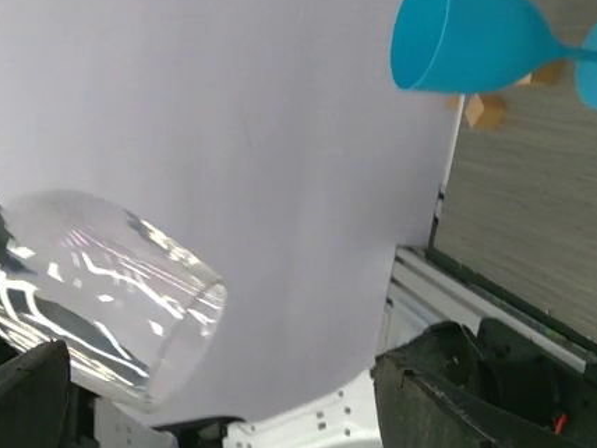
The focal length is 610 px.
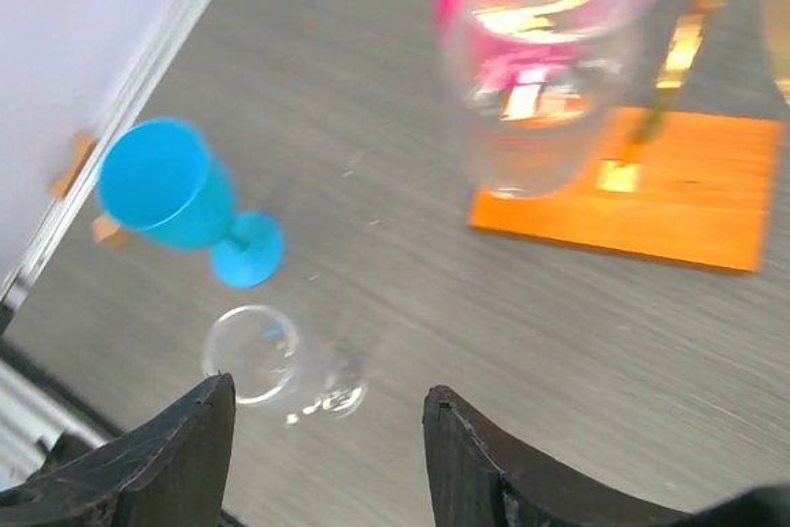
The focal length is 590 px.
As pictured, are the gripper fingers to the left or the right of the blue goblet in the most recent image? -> right
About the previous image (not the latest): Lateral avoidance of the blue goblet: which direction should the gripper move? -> left
